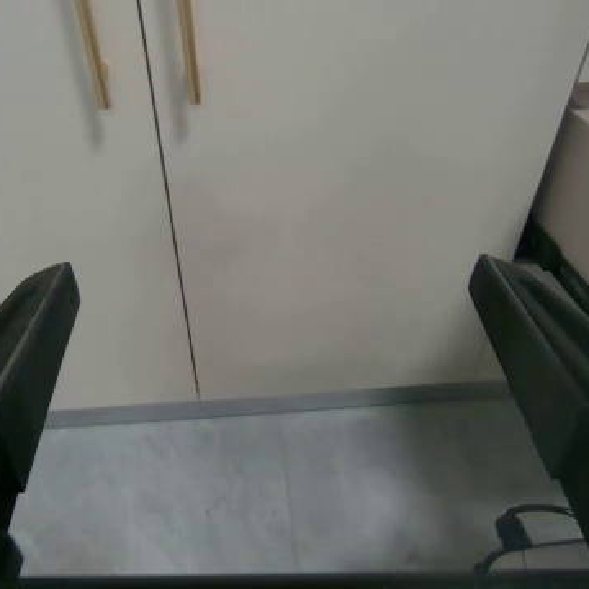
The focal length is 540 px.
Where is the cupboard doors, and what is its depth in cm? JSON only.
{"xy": [337, 195], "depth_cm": 55.9}
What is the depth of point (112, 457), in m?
0.81
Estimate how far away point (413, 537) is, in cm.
71.5
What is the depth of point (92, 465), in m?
0.81
